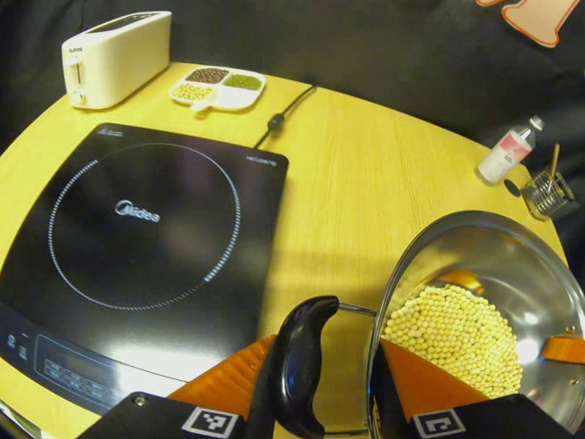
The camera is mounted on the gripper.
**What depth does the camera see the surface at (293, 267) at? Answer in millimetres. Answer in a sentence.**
The camera's distance to the surface at (293, 267) comes out to 288 mm.

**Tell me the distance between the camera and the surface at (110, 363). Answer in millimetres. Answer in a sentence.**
Along the camera's viewing axis, the surface at (110, 363) is 160 mm out.

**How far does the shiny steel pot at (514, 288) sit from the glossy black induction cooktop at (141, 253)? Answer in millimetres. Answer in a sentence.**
The straight-line distance between the glossy black induction cooktop at (141, 253) and the shiny steel pot at (514, 288) is 341 mm.

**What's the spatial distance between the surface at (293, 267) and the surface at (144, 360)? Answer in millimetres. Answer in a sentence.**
Measured point to point, the surface at (293, 267) and the surface at (144, 360) are 178 mm apart.

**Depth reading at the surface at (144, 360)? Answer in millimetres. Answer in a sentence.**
The surface at (144, 360) appears at a camera distance of 170 mm.

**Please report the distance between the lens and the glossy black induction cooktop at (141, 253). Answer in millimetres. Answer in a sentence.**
From the look of it, the glossy black induction cooktop at (141, 253) is 218 mm from the camera.

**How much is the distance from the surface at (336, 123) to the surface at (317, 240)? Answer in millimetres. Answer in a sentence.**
The Euclidean distance from the surface at (336, 123) to the surface at (317, 240) measures 265 mm.

